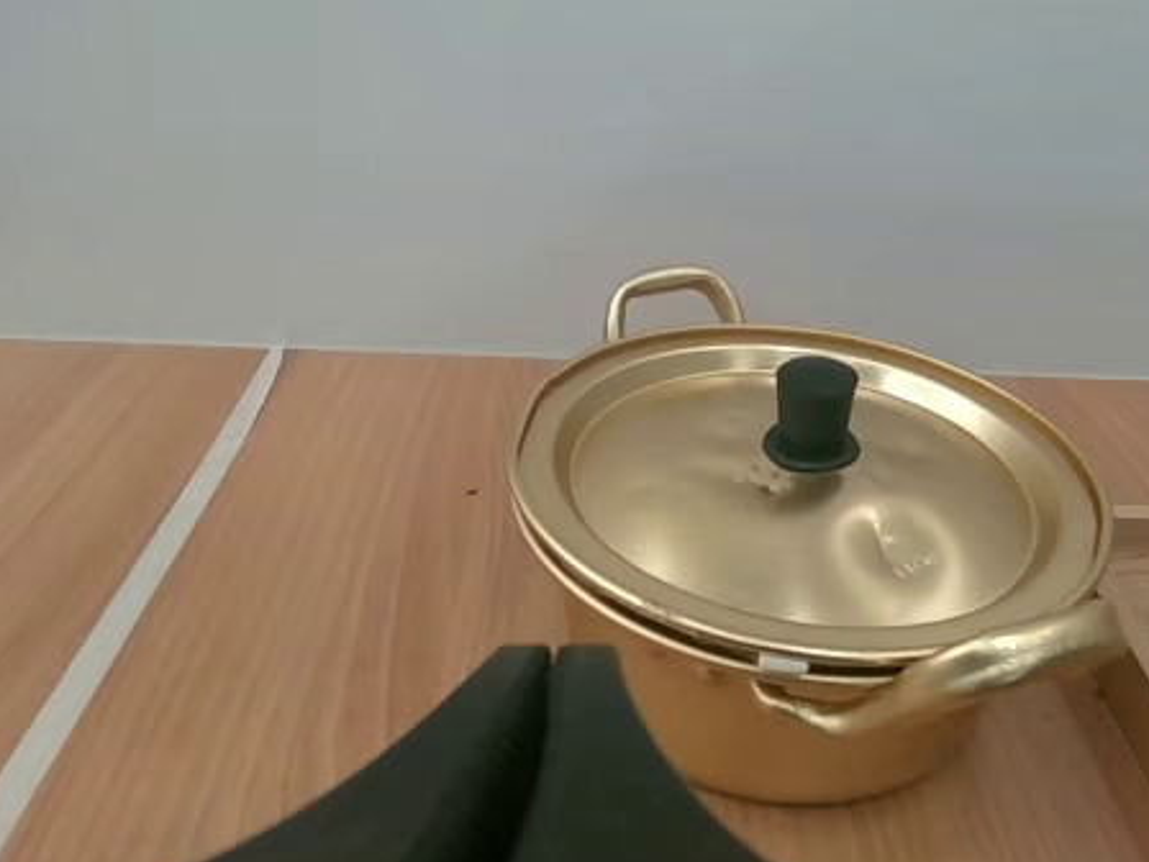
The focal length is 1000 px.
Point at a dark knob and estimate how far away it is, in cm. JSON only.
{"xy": [809, 439], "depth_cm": 27.6}
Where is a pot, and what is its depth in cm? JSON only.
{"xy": [827, 542], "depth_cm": 25.5}
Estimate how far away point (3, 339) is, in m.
0.47
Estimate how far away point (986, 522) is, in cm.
27.2
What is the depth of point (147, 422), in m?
0.42
